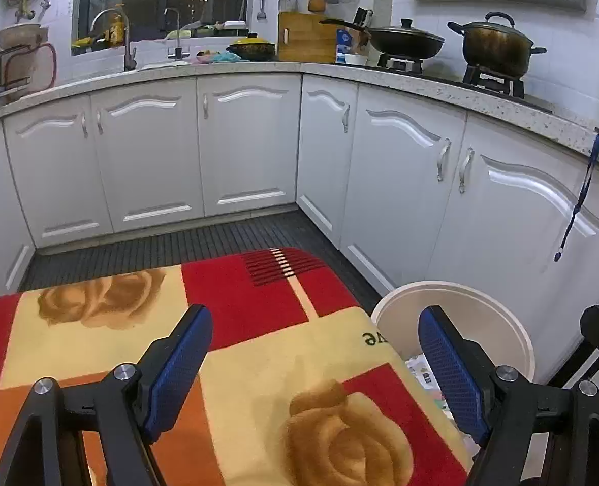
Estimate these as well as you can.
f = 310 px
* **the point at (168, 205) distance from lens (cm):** 135.0
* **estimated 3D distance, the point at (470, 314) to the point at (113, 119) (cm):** 135.1
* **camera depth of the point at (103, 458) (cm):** 17.6
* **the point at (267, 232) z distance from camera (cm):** 145.2
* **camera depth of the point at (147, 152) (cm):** 117.8
